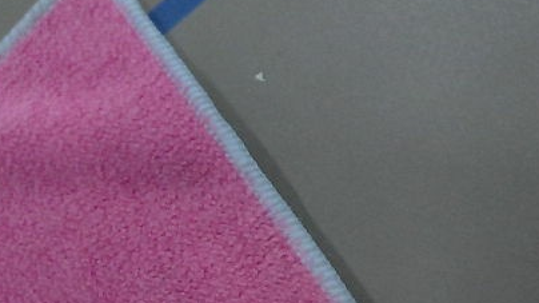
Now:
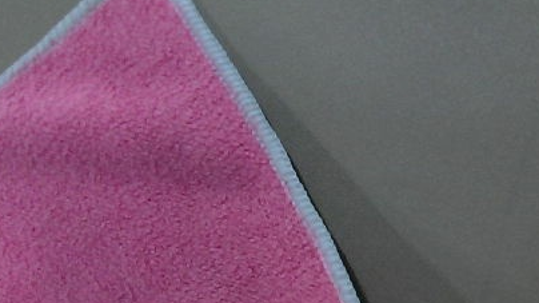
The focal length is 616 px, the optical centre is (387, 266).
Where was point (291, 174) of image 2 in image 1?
moved
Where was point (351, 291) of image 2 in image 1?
moved
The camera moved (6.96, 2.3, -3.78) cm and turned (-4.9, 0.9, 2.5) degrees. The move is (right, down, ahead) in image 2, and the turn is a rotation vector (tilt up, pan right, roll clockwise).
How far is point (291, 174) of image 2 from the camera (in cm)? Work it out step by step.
In image 1: it moved, so can't triangulate
Depth ≈ 20.5 cm
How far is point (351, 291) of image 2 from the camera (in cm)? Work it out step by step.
In image 1: it moved, so can't triangulate
Depth ≈ 20.2 cm
